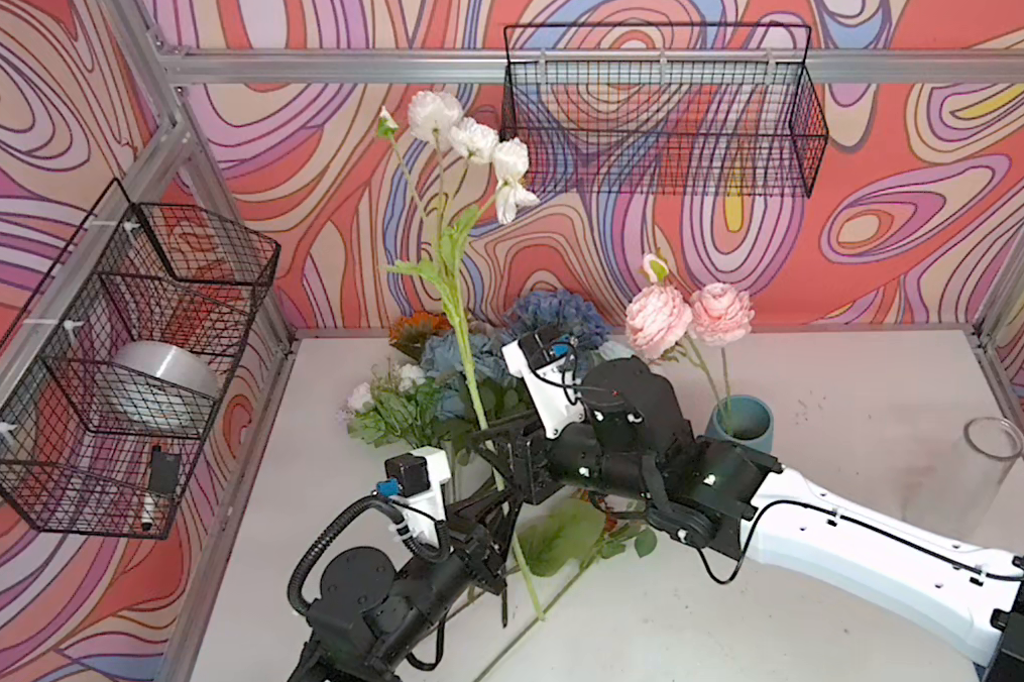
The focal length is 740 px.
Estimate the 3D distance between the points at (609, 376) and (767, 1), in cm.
60.4
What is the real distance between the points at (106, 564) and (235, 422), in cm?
33.2
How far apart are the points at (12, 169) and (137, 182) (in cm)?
16.8
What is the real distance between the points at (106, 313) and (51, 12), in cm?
31.2
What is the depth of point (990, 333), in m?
1.285
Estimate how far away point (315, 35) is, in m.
0.915
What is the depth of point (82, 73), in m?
0.808
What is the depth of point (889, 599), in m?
0.509
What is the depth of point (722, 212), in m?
1.136
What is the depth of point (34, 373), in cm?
67.4
